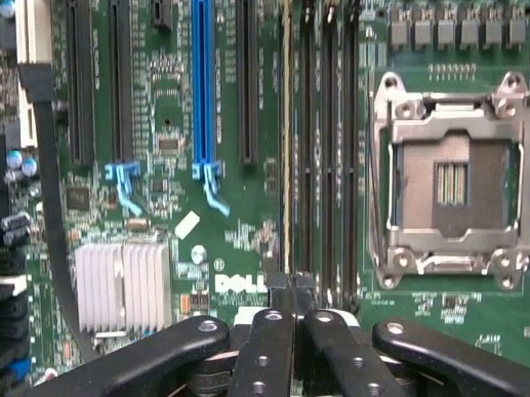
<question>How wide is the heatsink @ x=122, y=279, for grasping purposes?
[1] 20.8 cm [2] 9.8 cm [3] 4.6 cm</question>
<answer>[3]</answer>
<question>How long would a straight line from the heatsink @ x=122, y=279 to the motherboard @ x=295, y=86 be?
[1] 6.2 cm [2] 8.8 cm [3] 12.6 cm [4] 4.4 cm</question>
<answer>[3]</answer>
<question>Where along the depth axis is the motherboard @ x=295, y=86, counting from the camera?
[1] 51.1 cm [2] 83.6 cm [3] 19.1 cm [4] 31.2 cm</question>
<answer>[3]</answer>
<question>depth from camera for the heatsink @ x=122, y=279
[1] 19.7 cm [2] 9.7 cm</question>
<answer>[1]</answer>
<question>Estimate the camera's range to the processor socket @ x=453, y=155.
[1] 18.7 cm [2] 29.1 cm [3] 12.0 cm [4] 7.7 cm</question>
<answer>[1]</answer>
